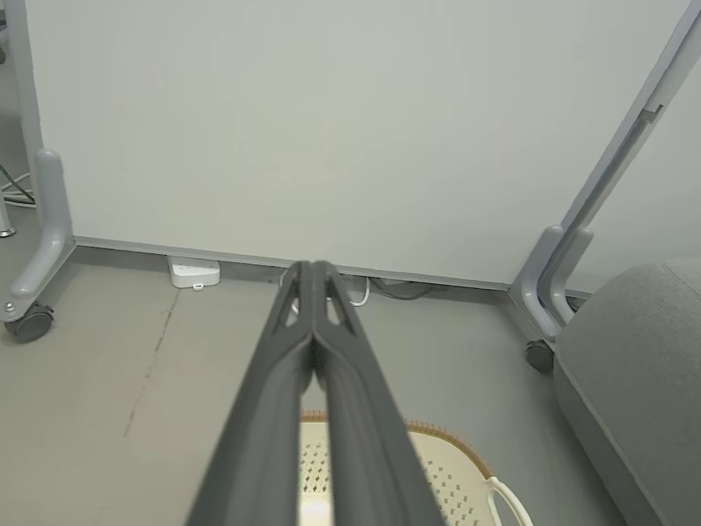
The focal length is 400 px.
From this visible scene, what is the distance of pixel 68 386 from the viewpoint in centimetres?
55.0

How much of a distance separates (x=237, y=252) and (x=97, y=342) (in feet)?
0.924

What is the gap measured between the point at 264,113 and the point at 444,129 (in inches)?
11.79

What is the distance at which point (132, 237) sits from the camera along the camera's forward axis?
706 mm

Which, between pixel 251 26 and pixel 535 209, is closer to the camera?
pixel 251 26

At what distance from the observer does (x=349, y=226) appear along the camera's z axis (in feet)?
2.502

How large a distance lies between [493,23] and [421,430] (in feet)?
1.883

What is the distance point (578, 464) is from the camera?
68.1cm

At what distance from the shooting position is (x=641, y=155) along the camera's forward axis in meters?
0.773

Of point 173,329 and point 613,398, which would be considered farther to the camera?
point 173,329

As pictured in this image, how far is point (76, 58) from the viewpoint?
521mm

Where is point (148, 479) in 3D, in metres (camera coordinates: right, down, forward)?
(-0.255, 0.273, 0.488)

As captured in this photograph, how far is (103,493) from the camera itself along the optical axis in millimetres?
460

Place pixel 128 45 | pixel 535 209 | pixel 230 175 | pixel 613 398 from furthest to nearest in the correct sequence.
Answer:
1. pixel 535 209
2. pixel 230 175
3. pixel 613 398
4. pixel 128 45

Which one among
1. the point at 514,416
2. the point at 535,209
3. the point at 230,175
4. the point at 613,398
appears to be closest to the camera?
the point at 613,398

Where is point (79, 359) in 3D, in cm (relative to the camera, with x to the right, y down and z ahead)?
(-42.2, 15.1, 59.0)

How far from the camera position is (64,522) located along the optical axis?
426mm

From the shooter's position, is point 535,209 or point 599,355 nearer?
point 599,355

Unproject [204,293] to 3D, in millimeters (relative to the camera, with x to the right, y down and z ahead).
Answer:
(-290, 60, 770)

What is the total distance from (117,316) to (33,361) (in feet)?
0.454

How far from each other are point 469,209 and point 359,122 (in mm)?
284

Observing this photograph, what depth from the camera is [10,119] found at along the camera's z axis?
3.893 ft

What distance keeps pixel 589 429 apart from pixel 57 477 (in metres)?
0.735
